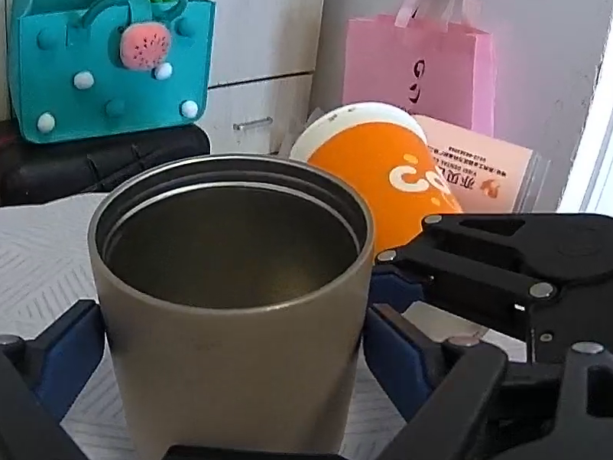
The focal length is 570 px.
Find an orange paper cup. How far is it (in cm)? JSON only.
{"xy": [382, 174], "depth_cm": 27.1}
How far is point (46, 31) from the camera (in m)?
0.687
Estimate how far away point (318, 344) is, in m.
0.122
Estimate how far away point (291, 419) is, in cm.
12.6
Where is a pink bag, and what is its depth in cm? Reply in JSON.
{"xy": [420, 66], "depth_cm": 93.8}
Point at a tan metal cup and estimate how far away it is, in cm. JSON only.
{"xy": [231, 319], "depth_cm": 11.1}
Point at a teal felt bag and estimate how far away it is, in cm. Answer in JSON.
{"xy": [111, 60], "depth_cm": 75.2}
